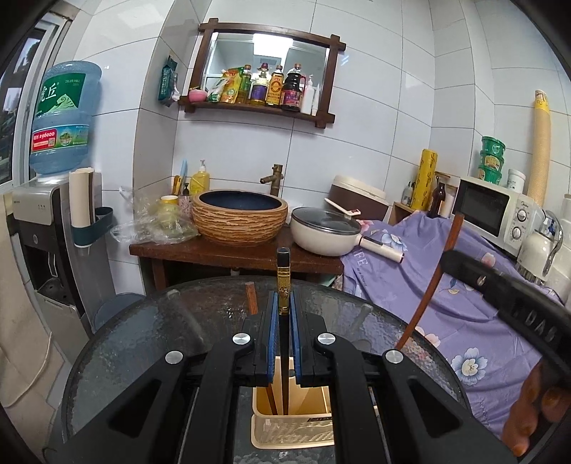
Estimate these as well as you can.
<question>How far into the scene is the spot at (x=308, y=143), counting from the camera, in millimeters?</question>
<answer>The spot at (x=308, y=143) sits about 1044 mm away.</answer>
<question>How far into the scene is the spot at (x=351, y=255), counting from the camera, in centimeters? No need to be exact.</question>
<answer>Estimated at 83 cm.</answer>
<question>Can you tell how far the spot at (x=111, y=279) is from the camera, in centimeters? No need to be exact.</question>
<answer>It's roughly 74 cm from the lens.</answer>
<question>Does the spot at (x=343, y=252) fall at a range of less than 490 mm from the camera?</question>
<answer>no</answer>
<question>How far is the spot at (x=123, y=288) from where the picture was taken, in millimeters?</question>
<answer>Approximately 770 mm.</answer>
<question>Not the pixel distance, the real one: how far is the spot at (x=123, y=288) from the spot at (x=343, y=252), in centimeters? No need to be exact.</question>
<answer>Roughly 96 cm.</answer>
